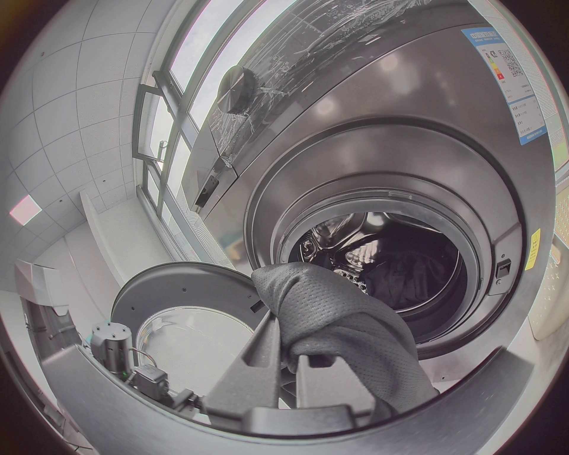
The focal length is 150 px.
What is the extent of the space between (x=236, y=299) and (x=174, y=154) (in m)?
2.202

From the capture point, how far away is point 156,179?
2094 millimetres

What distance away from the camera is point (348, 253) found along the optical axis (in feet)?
1.744

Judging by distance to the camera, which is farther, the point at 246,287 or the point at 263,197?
the point at 246,287

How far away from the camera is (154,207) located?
2.891m

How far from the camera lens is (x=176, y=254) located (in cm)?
306.6

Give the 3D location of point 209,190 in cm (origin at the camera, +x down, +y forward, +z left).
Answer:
(-6.8, 26.6, 14.1)

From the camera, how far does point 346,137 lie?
0.405 ft

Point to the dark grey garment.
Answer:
[344,319]

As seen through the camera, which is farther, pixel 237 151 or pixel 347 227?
pixel 347 227

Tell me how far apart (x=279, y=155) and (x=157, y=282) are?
304 mm

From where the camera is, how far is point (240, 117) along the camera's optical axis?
155 millimetres

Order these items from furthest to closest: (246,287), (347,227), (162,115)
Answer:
(162,115) > (347,227) > (246,287)

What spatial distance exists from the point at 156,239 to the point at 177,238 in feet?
1.669

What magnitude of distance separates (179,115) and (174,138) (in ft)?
1.250

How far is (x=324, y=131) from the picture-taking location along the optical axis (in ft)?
0.423

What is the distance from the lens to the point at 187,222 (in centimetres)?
226.4

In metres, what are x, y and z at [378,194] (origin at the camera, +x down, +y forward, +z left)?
(-0.032, 0.134, -0.092)
